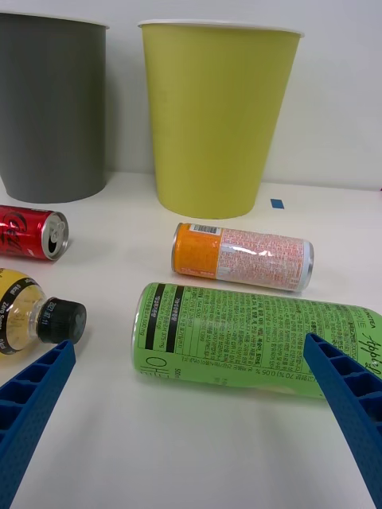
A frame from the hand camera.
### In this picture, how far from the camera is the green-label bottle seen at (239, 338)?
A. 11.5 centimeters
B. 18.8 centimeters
B. 18.8 centimeters

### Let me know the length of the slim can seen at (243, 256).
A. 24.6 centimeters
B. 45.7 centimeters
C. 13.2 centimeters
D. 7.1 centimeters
C. 13.2 centimeters

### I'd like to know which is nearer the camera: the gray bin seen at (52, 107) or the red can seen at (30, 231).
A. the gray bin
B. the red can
B. the red can

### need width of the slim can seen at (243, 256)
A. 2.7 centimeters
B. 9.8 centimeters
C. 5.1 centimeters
C. 5.1 centimeters

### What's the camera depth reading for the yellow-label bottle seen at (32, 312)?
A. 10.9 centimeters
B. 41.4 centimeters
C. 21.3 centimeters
C. 21.3 centimeters

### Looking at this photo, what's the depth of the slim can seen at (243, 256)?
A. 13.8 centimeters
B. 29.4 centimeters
B. 29.4 centimeters

